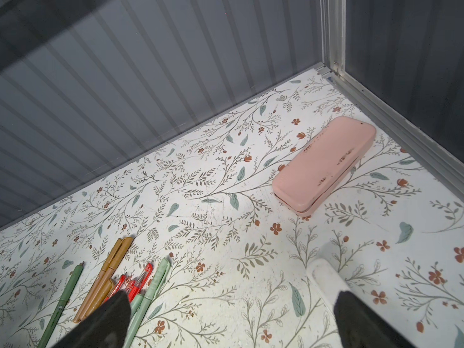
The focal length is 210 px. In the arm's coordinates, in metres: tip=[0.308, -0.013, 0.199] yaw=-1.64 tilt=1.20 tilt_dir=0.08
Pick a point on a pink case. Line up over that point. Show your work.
Pink case: pixel (308, 178)
Where the gripper would land: (298, 346)
Gap right in the picture ≈ 0.053 m
Gap up in the picture ≈ 0.176 m
Picture right, in the arm's axes = (cos(yaw), sin(yaw)) = (cos(-1.64), sin(-1.64)) = (-0.069, -0.998)
Picture up, in the arm's axes = (-sin(yaw), cos(yaw)) = (0.998, -0.069)
Move = gap right * picture right + gap up * picture up = 0.053 * (-0.069, -0.998) + 0.176 * (0.998, -0.069) = (0.172, -0.065) m
New position = tip + move = (0.308, -0.013) + (0.172, -0.065) = (0.480, -0.078) m
Length of the move = sqrt(0.172^2 + (-0.065)^2) = 0.184 m
Already lined up (within 0.02 m)? 0.184 >= 0.02, so no
